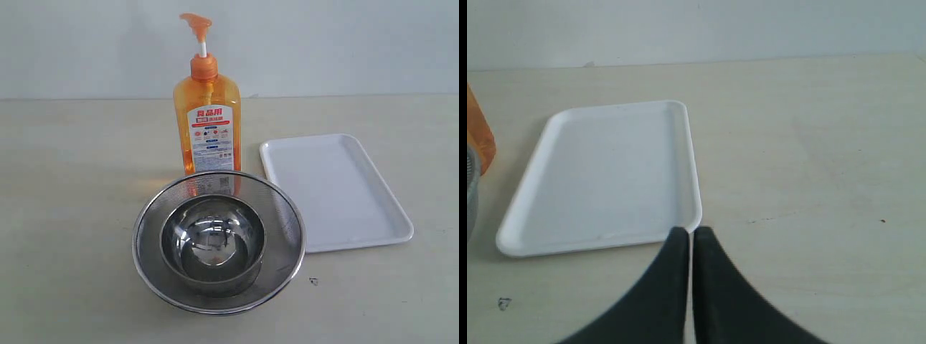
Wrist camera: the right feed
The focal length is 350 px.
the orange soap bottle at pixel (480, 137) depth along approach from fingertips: 30.3 centimeters
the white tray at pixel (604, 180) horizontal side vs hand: left
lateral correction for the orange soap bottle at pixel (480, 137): left 24.9 centimeters
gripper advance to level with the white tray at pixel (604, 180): 26.8 centimeters
